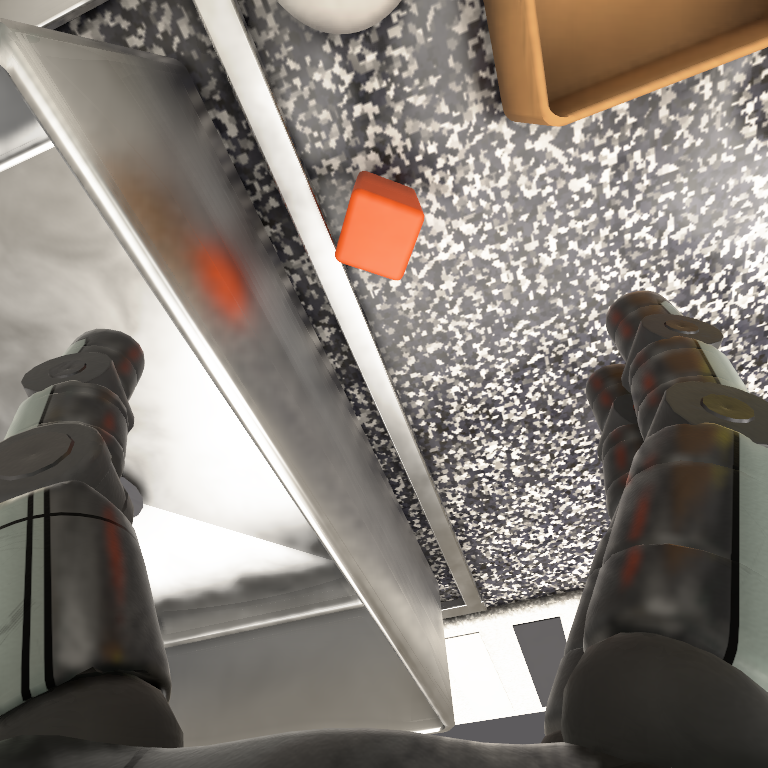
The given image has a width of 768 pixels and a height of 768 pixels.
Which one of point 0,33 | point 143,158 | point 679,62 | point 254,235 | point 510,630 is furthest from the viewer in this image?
point 510,630

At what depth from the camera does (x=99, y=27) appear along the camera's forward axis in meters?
0.233

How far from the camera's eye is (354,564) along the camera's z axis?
263 millimetres

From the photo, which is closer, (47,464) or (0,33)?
(47,464)

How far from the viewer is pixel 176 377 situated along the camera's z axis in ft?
1.113

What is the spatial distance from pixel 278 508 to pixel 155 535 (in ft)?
0.440

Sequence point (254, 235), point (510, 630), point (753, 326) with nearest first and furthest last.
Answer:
point (254, 235) < point (753, 326) < point (510, 630)

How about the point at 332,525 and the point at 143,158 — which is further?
the point at 332,525

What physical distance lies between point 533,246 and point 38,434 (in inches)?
11.45

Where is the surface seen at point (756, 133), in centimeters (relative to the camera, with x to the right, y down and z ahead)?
(22.3, -15.0, 26.1)

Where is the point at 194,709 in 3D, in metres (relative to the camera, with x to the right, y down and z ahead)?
(-0.205, 0.352, 0.472)

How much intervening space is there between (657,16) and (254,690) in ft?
2.091

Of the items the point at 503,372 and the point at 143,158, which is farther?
the point at 503,372

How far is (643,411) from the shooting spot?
0.273 feet

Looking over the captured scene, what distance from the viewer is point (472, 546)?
0.466m

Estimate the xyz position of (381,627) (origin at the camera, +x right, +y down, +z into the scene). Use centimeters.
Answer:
(-0.2, 16.4, 29.3)

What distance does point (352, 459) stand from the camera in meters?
0.320

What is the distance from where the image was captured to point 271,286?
266 mm

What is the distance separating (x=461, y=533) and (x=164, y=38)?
45.3 centimetres

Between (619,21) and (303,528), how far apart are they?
44.2cm

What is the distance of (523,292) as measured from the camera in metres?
0.314

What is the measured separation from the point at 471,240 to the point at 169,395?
10.20 inches

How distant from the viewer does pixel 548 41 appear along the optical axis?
234 mm
